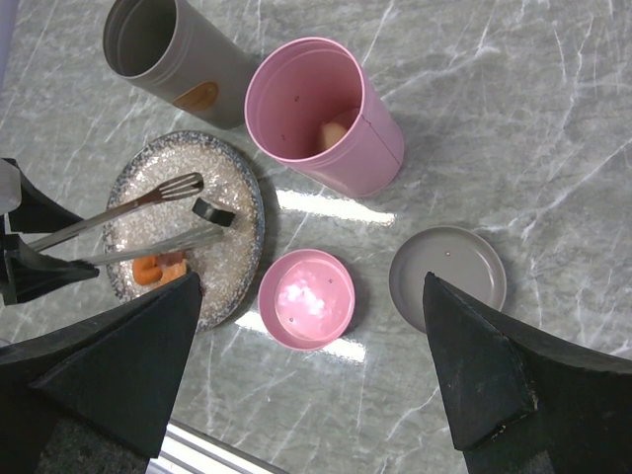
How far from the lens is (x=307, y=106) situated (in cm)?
40.6

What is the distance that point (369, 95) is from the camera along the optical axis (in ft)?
0.979

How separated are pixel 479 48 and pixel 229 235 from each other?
36.1 centimetres

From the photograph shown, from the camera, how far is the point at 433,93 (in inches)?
16.77

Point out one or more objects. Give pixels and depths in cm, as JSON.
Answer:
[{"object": "pink cup", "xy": [370, 148], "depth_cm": 33.7}]

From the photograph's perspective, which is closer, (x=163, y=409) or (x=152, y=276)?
(x=163, y=409)

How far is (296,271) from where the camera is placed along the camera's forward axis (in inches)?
18.09

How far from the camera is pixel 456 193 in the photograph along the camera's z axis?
0.408 metres

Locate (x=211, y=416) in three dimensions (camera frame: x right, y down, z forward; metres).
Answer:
(-0.144, 0.234, 0.499)

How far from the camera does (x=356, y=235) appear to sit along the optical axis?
44.6 centimetres

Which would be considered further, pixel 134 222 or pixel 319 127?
pixel 134 222

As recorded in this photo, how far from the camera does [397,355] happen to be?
418 mm

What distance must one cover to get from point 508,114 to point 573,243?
0.144 meters

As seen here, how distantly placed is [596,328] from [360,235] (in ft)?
0.796

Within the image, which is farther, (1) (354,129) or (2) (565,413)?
(1) (354,129)

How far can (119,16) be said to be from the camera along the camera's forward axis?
413 mm

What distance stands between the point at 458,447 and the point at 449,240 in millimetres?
310

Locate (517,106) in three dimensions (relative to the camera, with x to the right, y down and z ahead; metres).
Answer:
(0.199, -0.131, 0.393)
